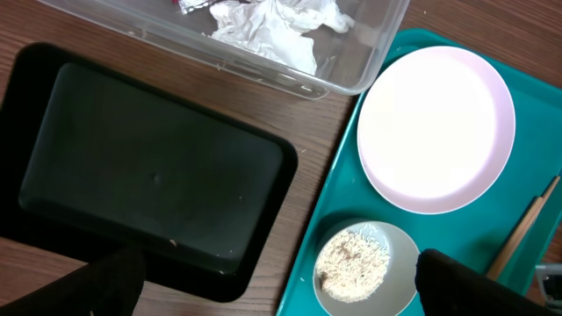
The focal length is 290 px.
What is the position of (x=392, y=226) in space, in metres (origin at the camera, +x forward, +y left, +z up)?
(0.320, -0.125, -0.076)

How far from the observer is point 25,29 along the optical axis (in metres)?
0.28

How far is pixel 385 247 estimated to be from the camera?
1.113ft

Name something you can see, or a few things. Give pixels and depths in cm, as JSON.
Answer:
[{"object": "crumpled napkin", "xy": [272, 31], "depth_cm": 26.8}]

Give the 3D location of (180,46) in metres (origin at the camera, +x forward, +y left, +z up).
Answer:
(0.294, 0.105, 0.116)

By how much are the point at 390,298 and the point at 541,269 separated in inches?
5.97

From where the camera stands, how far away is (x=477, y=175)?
340 mm

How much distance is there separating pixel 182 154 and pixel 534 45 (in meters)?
0.43

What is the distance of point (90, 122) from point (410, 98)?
13.72 inches

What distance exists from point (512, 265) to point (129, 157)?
1.625 feet

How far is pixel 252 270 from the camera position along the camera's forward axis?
0.32 m

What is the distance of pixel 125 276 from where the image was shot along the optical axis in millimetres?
83

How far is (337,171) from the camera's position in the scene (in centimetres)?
33.0

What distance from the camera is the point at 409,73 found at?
0.31 m

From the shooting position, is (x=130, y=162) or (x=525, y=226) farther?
(x=525, y=226)

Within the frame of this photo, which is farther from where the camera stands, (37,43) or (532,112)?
(532,112)

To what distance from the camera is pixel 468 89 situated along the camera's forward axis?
0.33 m

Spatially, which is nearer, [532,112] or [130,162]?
[130,162]
